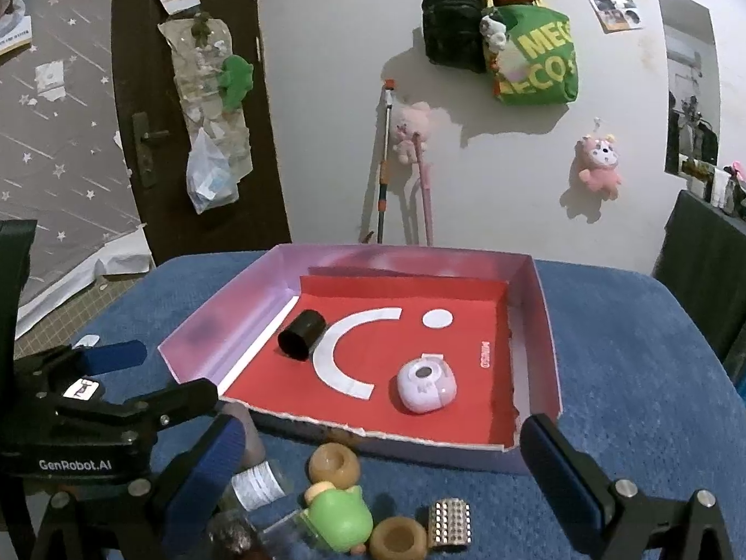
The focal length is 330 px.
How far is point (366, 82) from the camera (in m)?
1.124
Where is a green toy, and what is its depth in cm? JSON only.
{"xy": [338, 516], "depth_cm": 16.6}
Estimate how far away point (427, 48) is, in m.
0.905
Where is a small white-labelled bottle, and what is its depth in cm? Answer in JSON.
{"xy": [261, 483], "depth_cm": 19.3}
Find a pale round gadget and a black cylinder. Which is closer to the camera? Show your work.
Pale round gadget: at (427, 385), depth ≈ 25.2 cm
Black cylinder: at (302, 334), depth ≈ 31.4 cm
Compare the depths: 25.2 < 31.4
Answer: pale round gadget
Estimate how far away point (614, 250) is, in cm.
117.7
